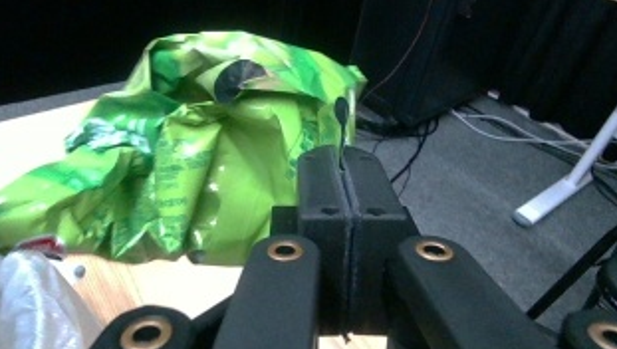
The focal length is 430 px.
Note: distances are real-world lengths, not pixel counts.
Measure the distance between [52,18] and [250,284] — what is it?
1.332 metres

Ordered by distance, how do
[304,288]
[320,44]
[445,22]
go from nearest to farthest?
1. [304,288]
2. [445,22]
3. [320,44]

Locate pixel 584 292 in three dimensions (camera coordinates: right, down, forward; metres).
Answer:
(0.778, 0.333, 1.252)

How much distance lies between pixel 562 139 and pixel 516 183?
0.459 m

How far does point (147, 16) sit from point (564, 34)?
1.656 metres

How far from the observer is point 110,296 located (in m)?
0.388

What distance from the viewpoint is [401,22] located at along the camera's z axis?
1.444 meters

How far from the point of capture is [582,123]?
191.5 centimetres

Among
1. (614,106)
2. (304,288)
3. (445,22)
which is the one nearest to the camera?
(304,288)

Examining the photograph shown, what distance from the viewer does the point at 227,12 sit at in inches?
59.23

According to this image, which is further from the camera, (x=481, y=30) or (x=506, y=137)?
(x=506, y=137)

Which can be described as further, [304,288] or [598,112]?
[598,112]

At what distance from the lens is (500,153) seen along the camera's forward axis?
1787 millimetres

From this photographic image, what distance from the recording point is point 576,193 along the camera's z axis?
165.3cm

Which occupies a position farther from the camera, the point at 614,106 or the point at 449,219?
the point at 614,106

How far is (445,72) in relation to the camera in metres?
1.674

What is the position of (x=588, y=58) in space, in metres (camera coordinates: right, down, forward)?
(1.159, -0.483, 1.816)

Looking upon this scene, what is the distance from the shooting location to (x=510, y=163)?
68.80 inches

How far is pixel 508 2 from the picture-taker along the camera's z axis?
170.4 centimetres

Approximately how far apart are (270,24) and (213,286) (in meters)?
1.369

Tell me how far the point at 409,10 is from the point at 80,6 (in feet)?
3.275

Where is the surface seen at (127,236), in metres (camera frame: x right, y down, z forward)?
(-0.052, 0.018, 0.123)

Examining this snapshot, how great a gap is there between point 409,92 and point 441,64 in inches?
6.06
